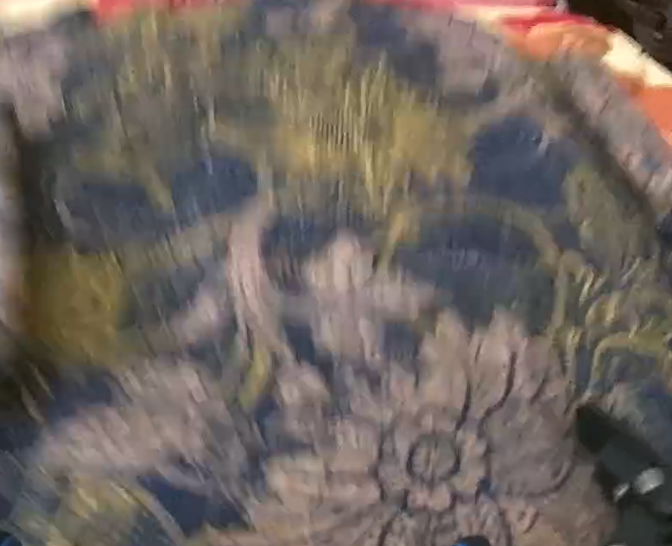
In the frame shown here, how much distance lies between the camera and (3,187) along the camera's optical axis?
158 millimetres

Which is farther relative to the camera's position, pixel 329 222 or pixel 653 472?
pixel 329 222

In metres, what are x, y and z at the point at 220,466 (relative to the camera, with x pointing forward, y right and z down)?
(0.120, -0.028, 0.047)

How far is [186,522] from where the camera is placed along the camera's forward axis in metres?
0.107

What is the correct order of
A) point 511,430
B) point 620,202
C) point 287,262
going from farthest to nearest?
point 620,202 > point 287,262 > point 511,430

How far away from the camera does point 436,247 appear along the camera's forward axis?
18.9 centimetres

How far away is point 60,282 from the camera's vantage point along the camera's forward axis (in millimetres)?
160

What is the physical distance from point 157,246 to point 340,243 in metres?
0.063

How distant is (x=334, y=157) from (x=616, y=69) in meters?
0.381

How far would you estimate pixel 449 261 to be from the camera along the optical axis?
0.185 meters

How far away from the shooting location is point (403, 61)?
0.254 m

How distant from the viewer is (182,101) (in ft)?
0.740

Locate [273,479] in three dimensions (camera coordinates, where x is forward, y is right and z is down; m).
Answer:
(0.119, -0.014, 0.049)

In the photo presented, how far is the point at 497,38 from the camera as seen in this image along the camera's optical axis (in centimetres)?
31.0

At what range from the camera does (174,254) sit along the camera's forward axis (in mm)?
175

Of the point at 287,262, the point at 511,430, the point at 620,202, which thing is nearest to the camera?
the point at 511,430

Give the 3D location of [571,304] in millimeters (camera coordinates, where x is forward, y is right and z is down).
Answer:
(184, 88, 8)

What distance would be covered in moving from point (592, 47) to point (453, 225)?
438 millimetres

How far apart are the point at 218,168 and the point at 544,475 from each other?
0.522ft

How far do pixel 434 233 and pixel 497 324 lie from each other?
4.2 centimetres

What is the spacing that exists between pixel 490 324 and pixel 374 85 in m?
0.130

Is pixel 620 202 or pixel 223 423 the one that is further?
pixel 620 202

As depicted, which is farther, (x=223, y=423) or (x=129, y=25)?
(x=129, y=25)
